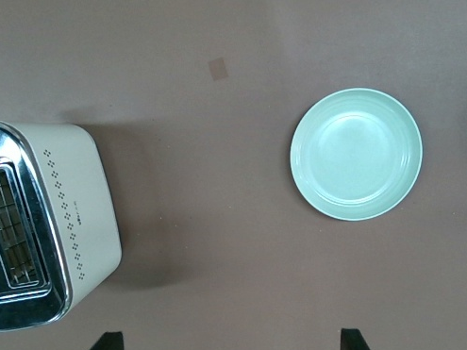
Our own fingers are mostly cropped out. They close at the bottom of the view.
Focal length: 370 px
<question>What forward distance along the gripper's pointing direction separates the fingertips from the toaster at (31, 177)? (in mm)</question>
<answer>Approximately 250 mm.</answer>
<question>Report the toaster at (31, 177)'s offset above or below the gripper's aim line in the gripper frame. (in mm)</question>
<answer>Up: 66 mm.</answer>
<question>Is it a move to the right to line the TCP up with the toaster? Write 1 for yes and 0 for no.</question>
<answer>0</answer>
